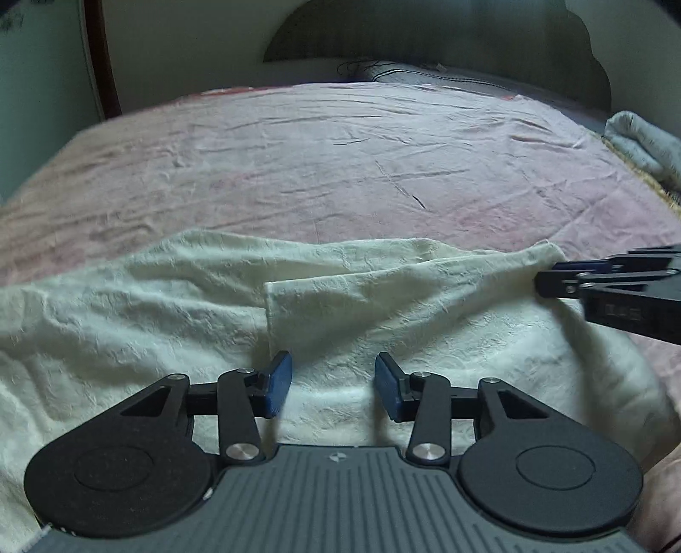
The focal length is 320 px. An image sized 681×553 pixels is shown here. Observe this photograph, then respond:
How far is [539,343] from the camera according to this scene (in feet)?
0.51

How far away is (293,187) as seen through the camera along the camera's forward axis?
29.5cm

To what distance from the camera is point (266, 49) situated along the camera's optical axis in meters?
1.05

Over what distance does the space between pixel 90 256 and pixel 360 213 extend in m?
0.25

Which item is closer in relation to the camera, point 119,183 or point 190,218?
point 190,218

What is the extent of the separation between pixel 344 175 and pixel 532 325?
9.07 inches

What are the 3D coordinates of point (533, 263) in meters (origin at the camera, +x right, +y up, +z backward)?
(0.135, 0.015, -0.187)

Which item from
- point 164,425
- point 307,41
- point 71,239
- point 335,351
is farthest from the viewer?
point 307,41

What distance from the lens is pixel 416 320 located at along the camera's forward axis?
0.560 ft

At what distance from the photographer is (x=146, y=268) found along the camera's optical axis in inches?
7.58

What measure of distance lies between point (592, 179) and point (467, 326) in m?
0.43

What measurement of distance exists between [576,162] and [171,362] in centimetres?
61.6

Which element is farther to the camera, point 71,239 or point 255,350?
point 71,239

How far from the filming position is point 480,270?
18.6cm

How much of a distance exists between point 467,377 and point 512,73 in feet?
5.75

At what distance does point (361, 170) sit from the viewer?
12.58 inches

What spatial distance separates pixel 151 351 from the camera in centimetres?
15.5

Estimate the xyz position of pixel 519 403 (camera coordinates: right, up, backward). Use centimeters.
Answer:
(5.4, -3.4, -7.7)

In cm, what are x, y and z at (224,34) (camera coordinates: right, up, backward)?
(-46.7, 105.7, -95.6)

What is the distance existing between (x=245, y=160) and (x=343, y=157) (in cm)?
11.3

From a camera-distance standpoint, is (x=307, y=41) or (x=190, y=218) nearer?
(x=190, y=218)

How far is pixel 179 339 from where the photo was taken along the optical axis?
0.17 meters

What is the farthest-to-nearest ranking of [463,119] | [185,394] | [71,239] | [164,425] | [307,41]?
[307,41] > [463,119] > [71,239] > [185,394] > [164,425]
